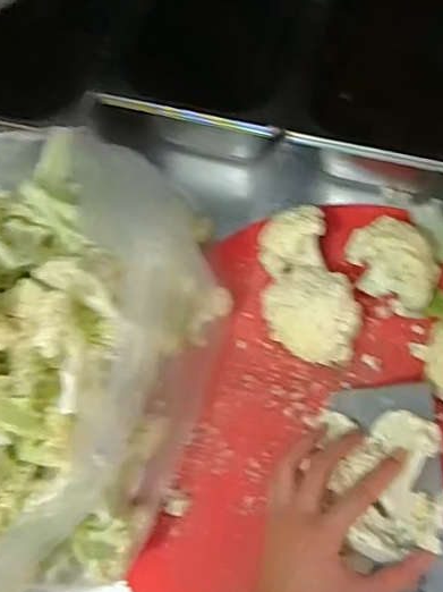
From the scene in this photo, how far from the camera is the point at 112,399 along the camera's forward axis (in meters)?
0.479

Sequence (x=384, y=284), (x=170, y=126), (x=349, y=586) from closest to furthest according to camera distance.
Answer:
(x=349, y=586) < (x=384, y=284) < (x=170, y=126)

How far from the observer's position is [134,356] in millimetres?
483

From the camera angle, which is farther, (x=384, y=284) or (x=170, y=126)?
(x=170, y=126)

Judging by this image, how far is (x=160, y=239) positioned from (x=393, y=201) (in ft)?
0.791

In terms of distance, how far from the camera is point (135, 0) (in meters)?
0.594

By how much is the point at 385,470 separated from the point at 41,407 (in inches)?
9.66

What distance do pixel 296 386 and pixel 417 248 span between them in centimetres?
15.4

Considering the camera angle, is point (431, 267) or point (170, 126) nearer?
point (431, 267)

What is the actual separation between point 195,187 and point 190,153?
0.119 ft

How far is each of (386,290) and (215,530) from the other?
23.5 cm

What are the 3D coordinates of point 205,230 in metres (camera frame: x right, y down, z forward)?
(-0.014, -0.061, 0.597)

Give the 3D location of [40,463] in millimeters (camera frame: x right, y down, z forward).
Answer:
(-128, 118, 495)

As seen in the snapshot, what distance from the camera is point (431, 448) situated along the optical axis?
455 mm

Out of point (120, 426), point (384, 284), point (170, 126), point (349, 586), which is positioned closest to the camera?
point (349, 586)

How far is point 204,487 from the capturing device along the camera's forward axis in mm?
534

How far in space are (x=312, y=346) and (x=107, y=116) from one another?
0.290 metres

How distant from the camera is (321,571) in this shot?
44.2 centimetres

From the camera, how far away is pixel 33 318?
19.14 inches

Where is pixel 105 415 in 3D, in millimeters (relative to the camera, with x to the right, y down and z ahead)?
(-82, 85, 487)

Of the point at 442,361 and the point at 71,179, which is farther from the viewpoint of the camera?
the point at 71,179

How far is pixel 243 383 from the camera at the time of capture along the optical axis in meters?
0.547

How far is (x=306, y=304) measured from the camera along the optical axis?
50.6 centimetres
